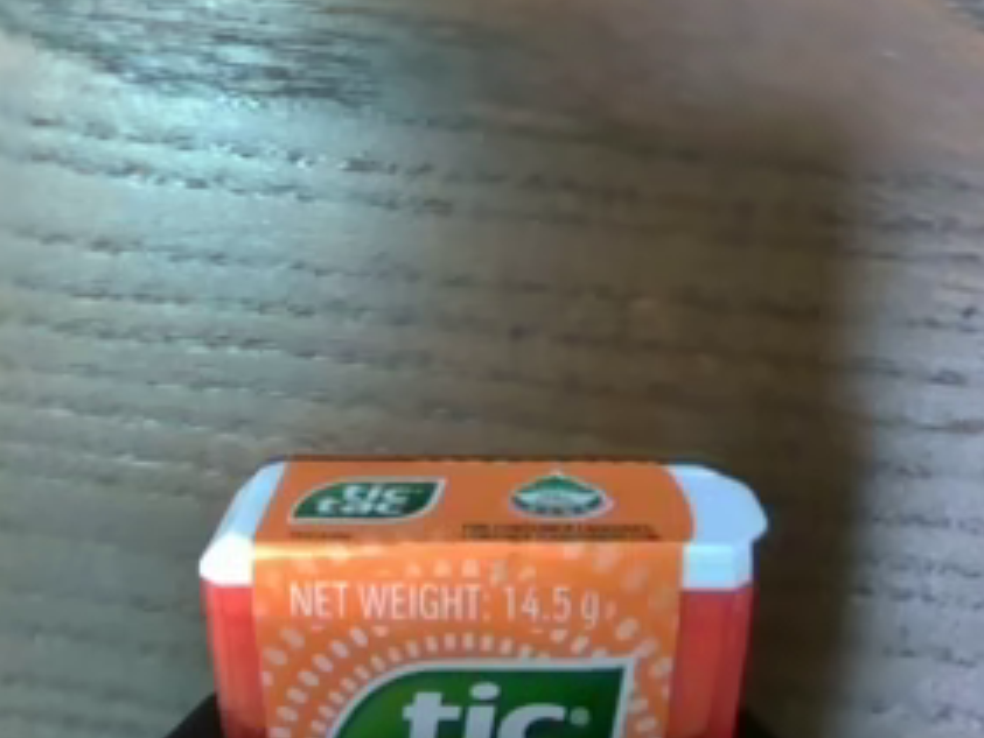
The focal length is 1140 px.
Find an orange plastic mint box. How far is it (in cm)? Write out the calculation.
Position in the image: (474, 613)
Endpoints: (225, 718), (733, 718)
Size in the image = 733 − 225 = 508 px
Real size ≈ 3.4 cm
Distance = focal length × real size / size in the image = 1140 × 3.4 / 508 = 7.6 cm
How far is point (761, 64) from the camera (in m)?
0.079
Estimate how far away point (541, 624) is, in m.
0.073
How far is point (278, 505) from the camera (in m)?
0.079
